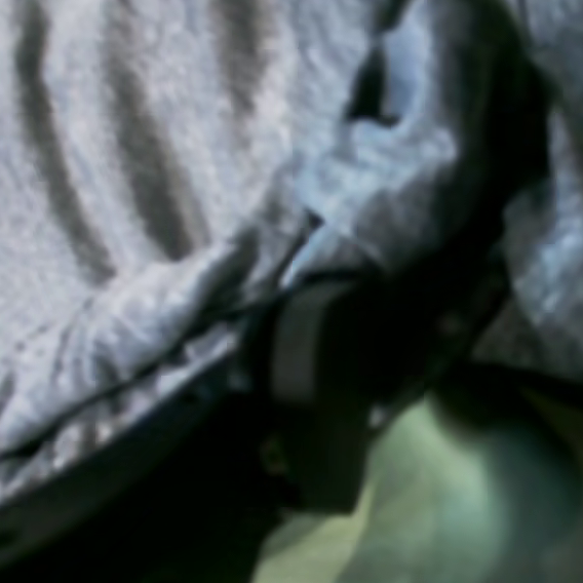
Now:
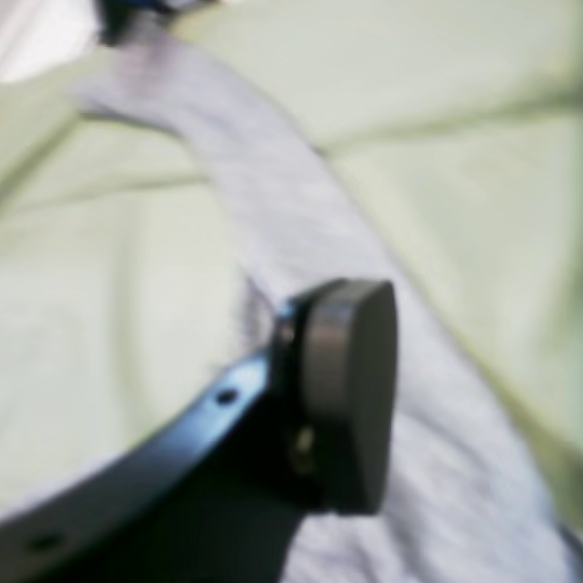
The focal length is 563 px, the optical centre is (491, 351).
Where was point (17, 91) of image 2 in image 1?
out of view
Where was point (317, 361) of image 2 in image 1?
moved
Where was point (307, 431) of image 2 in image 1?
on the gripper
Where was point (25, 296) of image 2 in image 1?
out of view
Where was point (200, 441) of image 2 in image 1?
on the gripper
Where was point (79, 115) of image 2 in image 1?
out of view
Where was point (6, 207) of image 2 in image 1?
out of view
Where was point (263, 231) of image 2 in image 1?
out of view
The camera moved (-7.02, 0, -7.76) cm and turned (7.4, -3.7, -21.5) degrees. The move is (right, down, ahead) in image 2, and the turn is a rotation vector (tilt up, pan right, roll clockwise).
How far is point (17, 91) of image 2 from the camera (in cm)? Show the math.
In image 1: out of view, so can't triangulate
Depth ≈ 58.8 cm
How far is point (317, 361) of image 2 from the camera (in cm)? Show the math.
In image 1: it moved, so can't triangulate
Depth ≈ 8.3 cm
